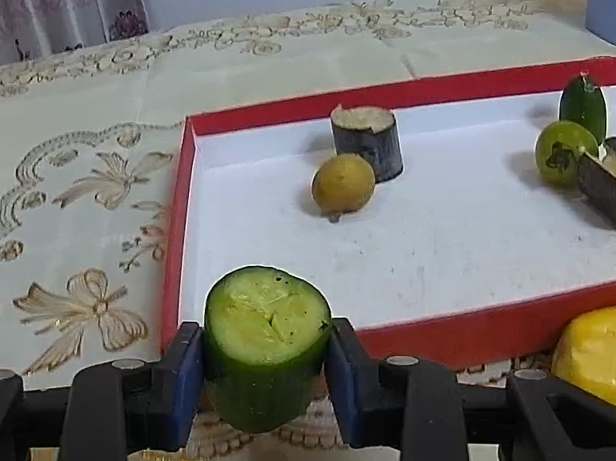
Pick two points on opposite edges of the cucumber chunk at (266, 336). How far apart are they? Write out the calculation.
Real span ≈ 4.4 cm
Endpoints: (255, 433), (274, 267)
Span in pixels = √((274 − 255)² + (433 − 267)²) = 167 px
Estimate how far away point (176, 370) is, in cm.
10.9
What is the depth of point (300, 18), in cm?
58.3
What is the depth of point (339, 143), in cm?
30.8
